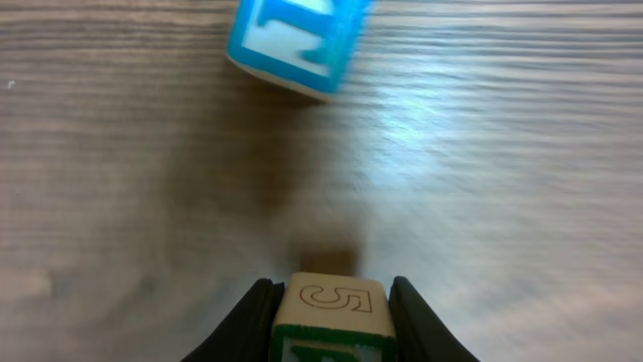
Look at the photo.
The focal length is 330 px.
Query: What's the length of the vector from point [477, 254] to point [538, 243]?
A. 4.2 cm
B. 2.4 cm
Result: B.
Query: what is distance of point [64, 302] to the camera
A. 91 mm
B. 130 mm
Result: B.
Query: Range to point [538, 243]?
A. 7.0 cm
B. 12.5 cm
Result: B.
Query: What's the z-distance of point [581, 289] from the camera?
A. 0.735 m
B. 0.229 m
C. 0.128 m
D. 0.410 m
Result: C.
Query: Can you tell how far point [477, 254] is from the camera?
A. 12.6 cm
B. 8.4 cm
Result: A.
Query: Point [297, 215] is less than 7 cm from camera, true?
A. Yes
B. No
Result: B.
